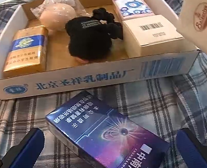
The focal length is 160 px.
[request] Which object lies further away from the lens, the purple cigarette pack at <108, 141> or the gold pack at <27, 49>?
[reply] the gold pack
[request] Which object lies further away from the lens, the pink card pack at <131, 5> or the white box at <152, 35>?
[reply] the pink card pack
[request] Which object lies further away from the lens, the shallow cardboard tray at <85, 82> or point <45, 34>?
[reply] point <45, 34>
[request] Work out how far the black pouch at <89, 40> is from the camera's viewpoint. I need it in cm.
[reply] 17.6 cm
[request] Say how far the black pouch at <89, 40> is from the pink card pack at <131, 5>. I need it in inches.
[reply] 4.2 in
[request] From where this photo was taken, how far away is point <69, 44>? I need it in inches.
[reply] 7.1 in
